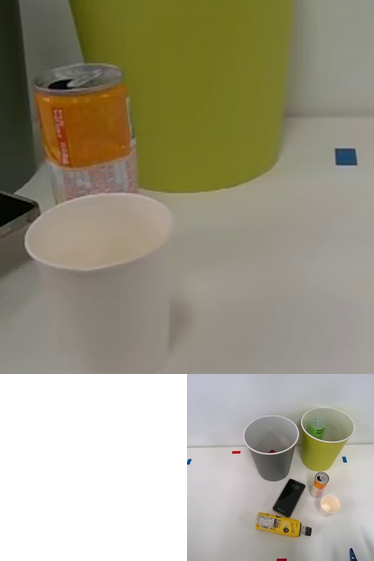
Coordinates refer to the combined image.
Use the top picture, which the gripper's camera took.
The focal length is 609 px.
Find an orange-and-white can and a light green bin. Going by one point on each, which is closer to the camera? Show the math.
Orange-and-white can: pixel (87, 135), depth ~ 33.5 cm
Light green bin: pixel (187, 26), depth ~ 42.4 cm
Compare the depths: 33.5 < 42.4
Answer: orange-and-white can
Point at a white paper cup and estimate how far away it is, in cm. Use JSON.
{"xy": [108, 284], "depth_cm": 27.0}
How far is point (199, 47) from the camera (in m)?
0.433
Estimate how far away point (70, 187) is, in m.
0.350
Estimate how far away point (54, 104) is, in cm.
32.6
